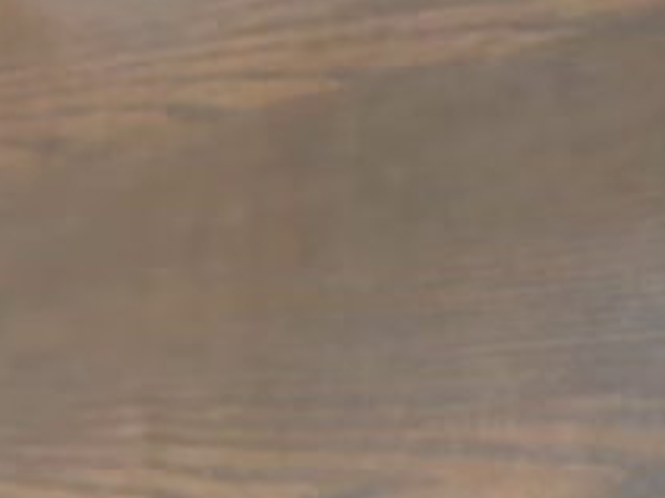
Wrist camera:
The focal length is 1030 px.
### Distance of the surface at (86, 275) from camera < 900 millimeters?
yep

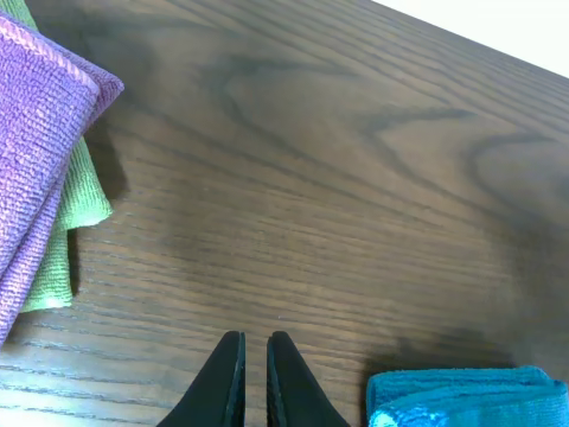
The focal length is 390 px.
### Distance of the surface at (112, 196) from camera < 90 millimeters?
nope

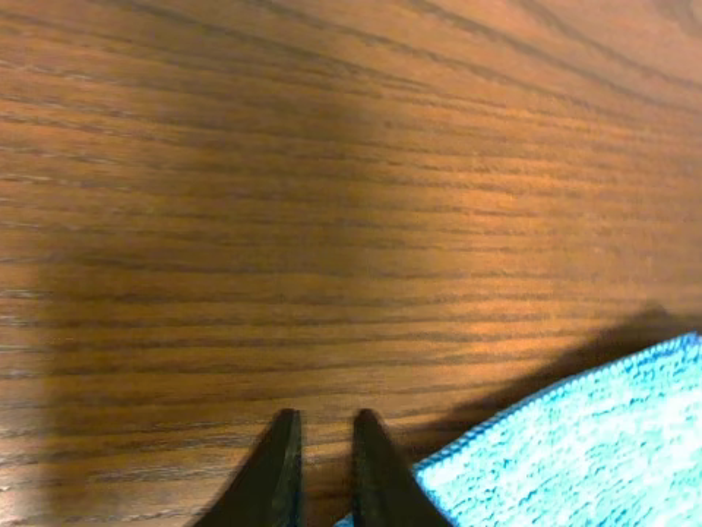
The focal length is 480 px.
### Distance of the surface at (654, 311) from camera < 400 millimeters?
yep

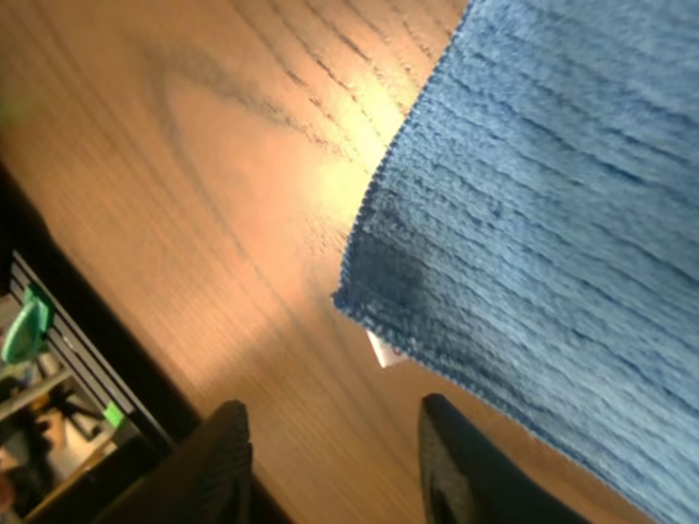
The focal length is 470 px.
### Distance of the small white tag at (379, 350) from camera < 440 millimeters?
yep

